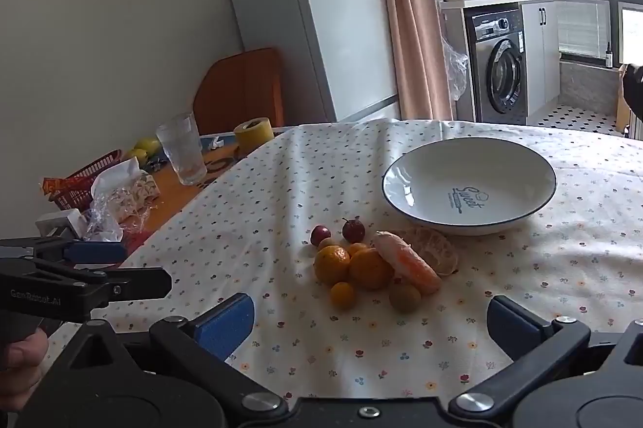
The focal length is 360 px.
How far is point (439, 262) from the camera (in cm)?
34.0
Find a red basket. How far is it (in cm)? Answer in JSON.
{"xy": [85, 178], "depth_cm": 66.0}
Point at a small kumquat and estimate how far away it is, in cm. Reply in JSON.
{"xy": [342, 295], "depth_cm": 32.1}
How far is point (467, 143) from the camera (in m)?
0.490
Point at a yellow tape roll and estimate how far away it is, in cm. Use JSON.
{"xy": [253, 134], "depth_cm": 71.0}
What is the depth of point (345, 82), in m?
1.216
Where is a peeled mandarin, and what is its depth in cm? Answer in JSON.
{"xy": [407, 261], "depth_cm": 30.8}
